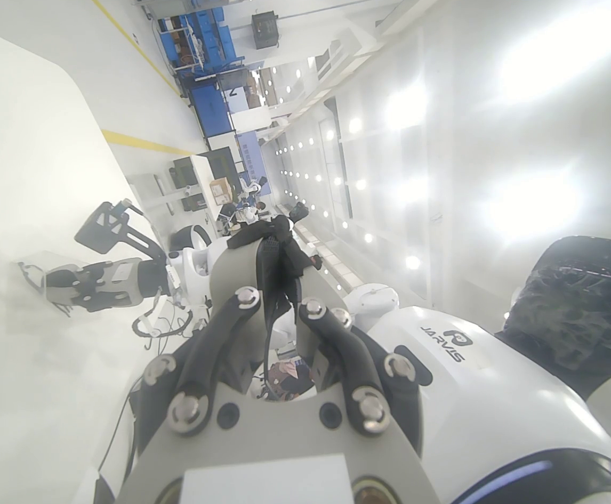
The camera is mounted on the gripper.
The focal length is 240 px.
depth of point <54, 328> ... 0.311 m.
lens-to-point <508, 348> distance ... 0.382 m.
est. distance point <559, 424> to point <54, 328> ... 0.652 m.
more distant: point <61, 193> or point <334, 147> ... Point <334, 147>.
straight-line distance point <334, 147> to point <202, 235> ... 5.105 m.
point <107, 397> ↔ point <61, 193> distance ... 0.364 m.
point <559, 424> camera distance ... 0.304 m.
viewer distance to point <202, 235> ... 2.421 m.
